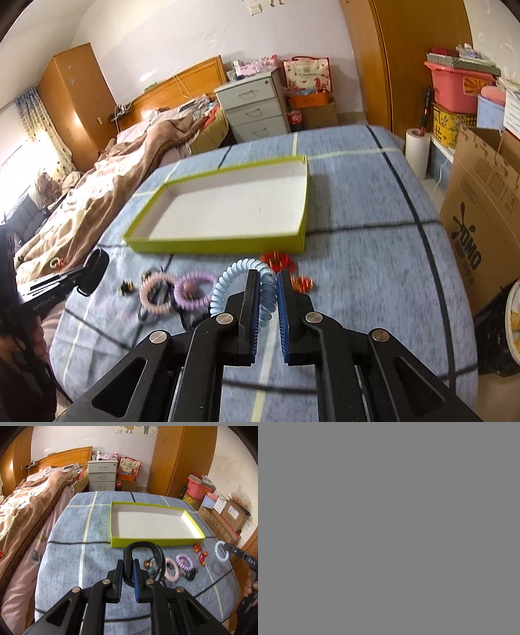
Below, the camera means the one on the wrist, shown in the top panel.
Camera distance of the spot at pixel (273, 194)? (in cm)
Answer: 30.1 centimetres.
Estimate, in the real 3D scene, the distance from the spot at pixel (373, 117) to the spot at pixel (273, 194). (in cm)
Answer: 128.0 centimetres.
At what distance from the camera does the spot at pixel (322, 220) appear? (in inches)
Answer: 9.4 inches.
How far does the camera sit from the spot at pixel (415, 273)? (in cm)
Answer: 15.2 centimetres.
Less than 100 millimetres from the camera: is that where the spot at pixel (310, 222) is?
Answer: No.
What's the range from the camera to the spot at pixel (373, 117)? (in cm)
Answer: 117.5 centimetres.
